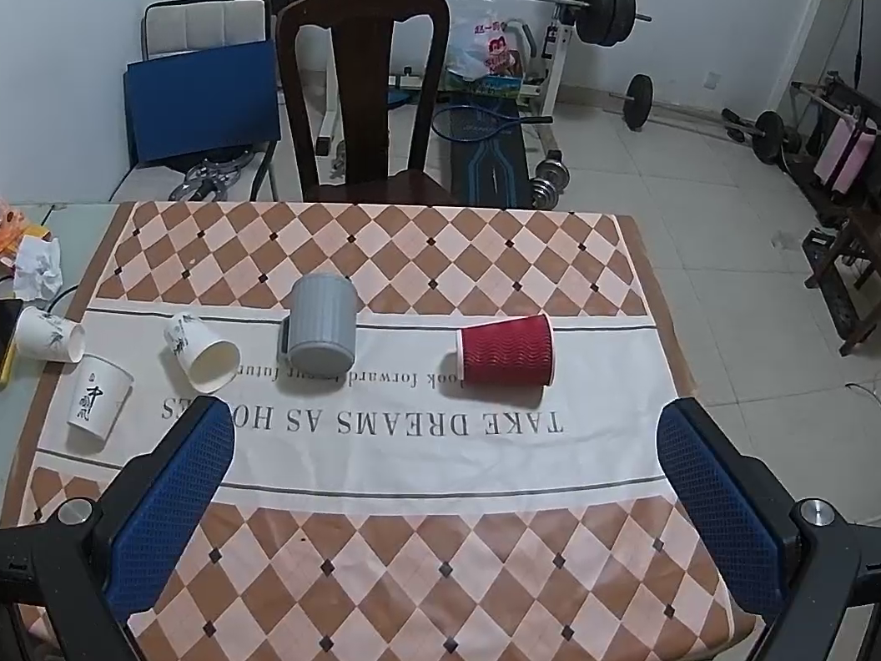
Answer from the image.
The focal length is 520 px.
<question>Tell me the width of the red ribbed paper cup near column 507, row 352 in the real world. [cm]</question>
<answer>11.2 cm</answer>
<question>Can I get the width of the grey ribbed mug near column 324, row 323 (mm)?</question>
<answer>86 mm</answer>
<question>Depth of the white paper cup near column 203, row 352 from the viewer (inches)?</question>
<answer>21.6 in</answer>
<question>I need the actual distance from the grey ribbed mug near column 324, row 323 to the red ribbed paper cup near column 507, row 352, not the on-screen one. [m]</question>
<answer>0.217 m</answer>
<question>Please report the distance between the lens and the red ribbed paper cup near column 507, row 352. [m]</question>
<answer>0.599 m</answer>
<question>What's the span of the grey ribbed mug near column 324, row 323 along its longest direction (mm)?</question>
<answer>133 mm</answer>
